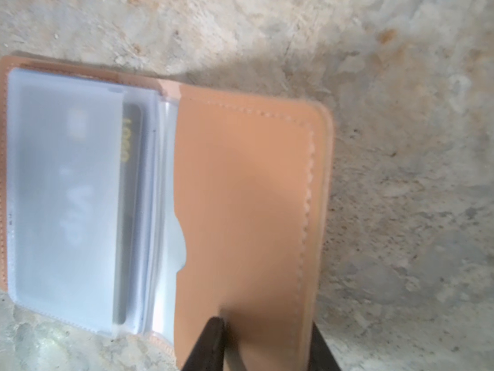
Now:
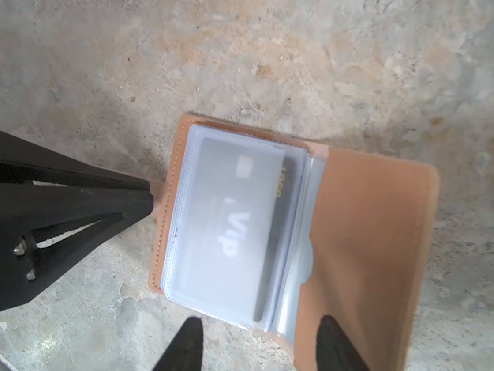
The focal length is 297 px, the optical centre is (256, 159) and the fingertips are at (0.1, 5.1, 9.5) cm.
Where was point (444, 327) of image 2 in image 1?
[414, 330]
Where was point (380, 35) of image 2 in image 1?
out of view
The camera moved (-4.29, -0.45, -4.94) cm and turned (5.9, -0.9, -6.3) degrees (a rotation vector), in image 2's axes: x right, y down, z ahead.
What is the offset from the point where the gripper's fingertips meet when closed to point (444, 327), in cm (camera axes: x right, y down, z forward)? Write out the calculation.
In image 1: (414, 330)
Lens distortion: small
Corrected for the turn = (414, 330) rotated by (-5.9, 0.9, 6.3) degrees = (409, 394)
Parallax in y = 394 − 327 = 67 px
Pixels from centre = 394 − 159 = 235 px
Depth = (focal length × move down − pixels from centre × move ahead) / parallax = (297 × (-0.45) − 235 × (-4.94)) / 67 = (-133.65 − (-1160.9)) / 67 = 1027.25 / 67 = 15.3 cm
Right of the camera ≈ 9.7 cm
Down from the camera ≈ 8.0 cm
From the fingertips = (right, down, depth) − fingertips = (9.7, 8.0, 15.3) − (0.1, 5.1, 9.5) = (9.6, 2.9, 5.8) cm
Is that point where the fingertips would close? no
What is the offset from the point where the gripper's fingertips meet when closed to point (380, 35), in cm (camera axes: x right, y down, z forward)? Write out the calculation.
In image 1: out of view, so can't triangulate
Depth ≈ 15.6 cm
Right of the camera ≈ 6.5 cm
Down from the camera ≈ -6.1 cm
From the fingertips = (right, down, depth) − fingertips = (6.5, -6.1, 15.6) − (0.1, 5.1, 9.5) = (6.4, -11.2, 6.1) cm
Is that point where the fingertips would close? no
